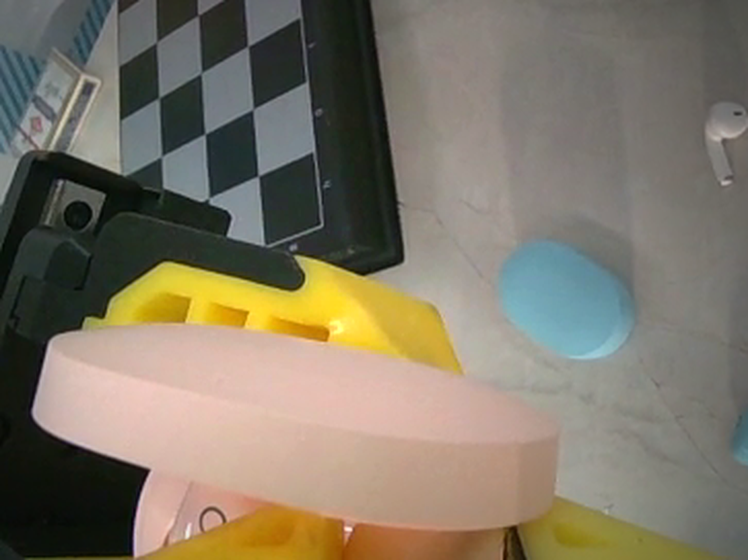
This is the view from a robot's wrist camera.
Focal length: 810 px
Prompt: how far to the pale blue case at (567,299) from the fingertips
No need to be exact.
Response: 10 in

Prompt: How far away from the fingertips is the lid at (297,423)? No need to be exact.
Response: 1 in

